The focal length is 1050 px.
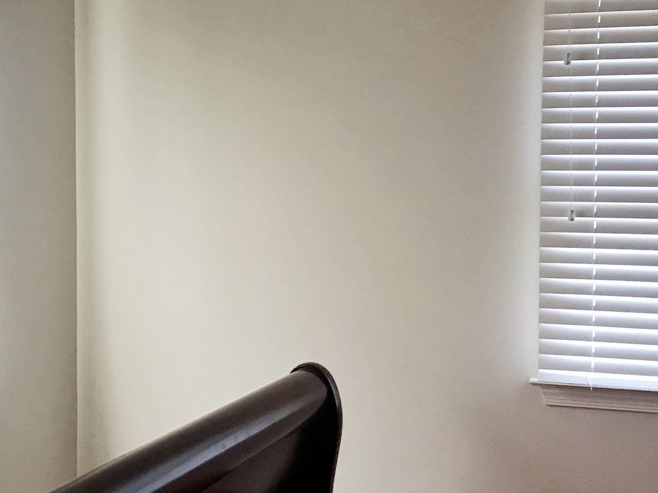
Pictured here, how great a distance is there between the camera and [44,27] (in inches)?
148

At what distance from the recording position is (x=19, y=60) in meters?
3.62

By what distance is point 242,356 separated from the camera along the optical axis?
3.79 meters

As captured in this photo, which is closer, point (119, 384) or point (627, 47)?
point (627, 47)

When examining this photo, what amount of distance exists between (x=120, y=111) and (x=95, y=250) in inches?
20.9

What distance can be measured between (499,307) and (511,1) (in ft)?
3.30

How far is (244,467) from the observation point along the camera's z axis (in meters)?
2.28

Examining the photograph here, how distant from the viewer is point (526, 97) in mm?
3410

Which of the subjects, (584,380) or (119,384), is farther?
(119,384)

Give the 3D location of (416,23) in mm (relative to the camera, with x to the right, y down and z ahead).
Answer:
(294, -754, 3511)

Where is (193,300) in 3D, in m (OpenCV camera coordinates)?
(-0.49, 0.20, 3.84)

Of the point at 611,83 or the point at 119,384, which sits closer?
the point at 611,83

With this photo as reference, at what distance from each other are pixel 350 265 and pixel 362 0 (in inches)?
35.9

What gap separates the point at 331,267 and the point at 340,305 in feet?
0.44

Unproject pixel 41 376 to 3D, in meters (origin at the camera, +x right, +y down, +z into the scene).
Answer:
(-1.03, 0.47, 3.79)

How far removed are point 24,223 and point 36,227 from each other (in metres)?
0.08

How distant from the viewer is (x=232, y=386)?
3810 mm

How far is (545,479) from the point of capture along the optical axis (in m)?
3.43

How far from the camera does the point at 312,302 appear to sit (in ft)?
12.1

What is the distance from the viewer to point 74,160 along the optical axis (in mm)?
3959

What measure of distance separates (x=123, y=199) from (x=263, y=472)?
1.78 m
